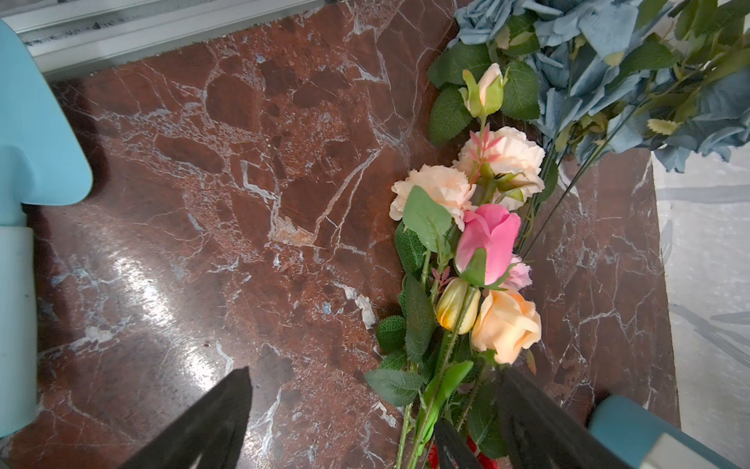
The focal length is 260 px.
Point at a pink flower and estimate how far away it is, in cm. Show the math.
Pixel: (490, 231)
Endpoints: (461, 237), (511, 249)
Size in the image = √((511 - 461)² + (249 - 237)²) = 51 px
True size ≈ 3.5 cm
Depth = focal length × true size / size in the image = 260 × 3.5 / 51 = 17.8 cm
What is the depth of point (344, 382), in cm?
23.7
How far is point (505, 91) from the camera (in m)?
0.21
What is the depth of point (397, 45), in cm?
22.2
